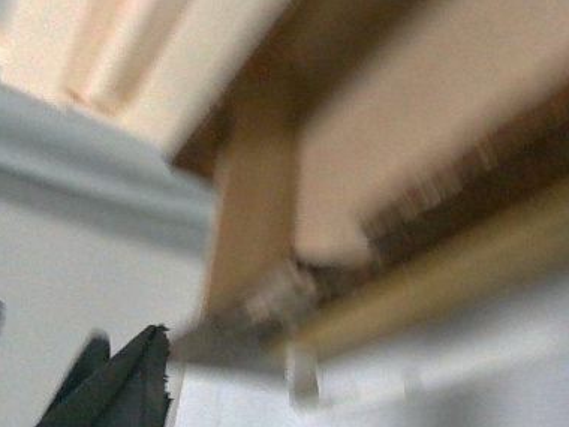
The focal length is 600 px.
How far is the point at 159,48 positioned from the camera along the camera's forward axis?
11.71 inches

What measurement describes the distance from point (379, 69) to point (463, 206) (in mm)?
188

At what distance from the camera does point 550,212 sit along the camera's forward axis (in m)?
0.150

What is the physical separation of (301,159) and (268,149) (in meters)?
0.027

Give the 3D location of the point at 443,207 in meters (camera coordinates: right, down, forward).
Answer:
(0.045, -0.002, 0.165)

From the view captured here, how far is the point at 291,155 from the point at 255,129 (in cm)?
3.1

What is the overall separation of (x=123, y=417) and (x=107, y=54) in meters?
0.254

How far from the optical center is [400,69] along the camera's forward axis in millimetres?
313

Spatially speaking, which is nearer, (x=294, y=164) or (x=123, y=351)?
(x=123, y=351)

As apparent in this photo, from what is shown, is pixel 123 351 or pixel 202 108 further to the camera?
pixel 202 108

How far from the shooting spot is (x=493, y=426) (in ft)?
1.115

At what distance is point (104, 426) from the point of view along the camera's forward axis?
7.9 cm

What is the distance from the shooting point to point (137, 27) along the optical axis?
11.24 inches

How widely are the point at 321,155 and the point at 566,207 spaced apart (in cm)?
22.3

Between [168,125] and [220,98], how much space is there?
1.52 inches

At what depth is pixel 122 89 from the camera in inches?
12.92

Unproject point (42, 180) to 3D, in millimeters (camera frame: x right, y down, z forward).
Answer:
(-362, -50, 923)

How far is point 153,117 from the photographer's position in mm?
351

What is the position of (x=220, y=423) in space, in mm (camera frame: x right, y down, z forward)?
(-70, 232, 673)

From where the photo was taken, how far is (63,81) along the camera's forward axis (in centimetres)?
32.6
